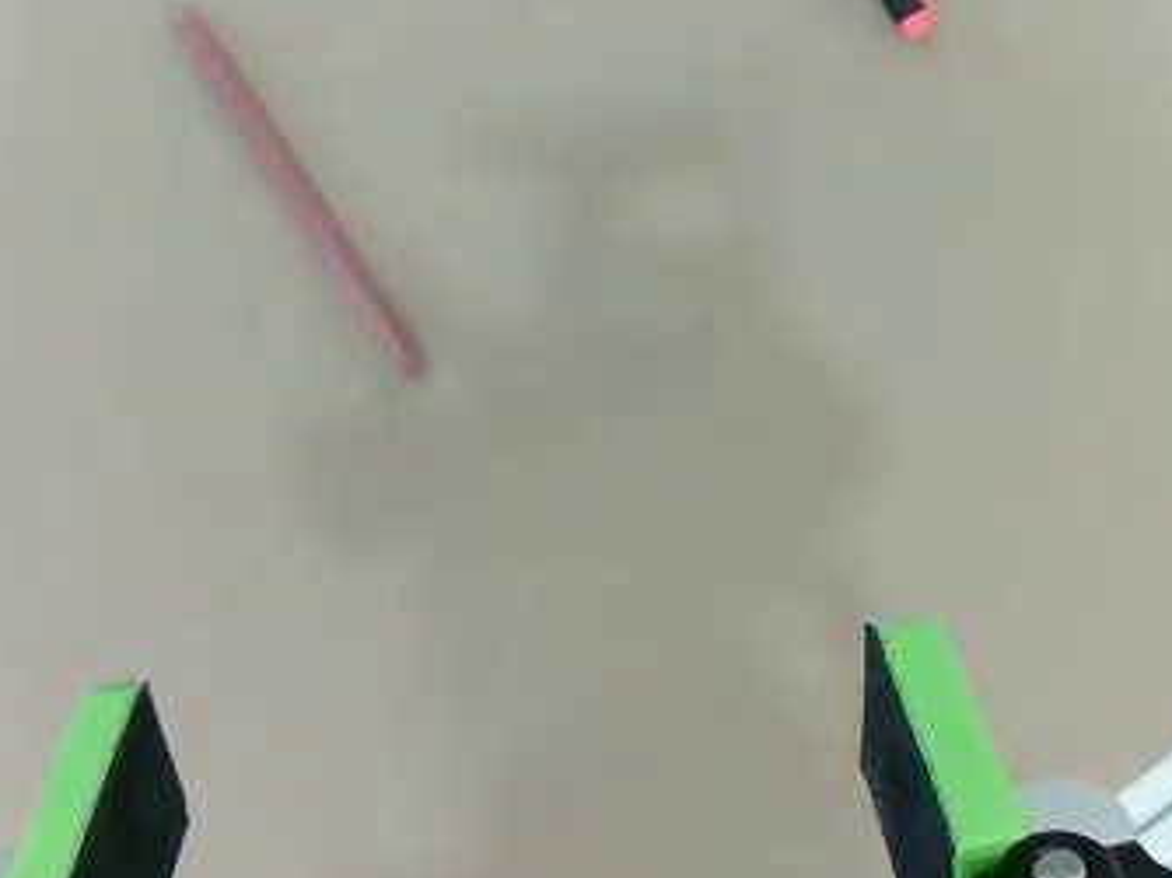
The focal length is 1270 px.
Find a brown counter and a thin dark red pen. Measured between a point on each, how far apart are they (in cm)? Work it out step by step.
Brown counter: at (1051, 271), depth ≈ 37.6 cm
Thin dark red pen: at (299, 190), depth ≈ 39.8 cm
Gap in the image plane ≈ 23.9 cm
Depth gap = 39.8 − 37.6 = 2.2 cm
Distance = √(gap in the image plane² + depth gap²) = √(23.9² + 2.2²) = 24.0 cm
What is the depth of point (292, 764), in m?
0.41
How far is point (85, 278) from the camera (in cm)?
41.1
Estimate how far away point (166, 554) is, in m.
0.41
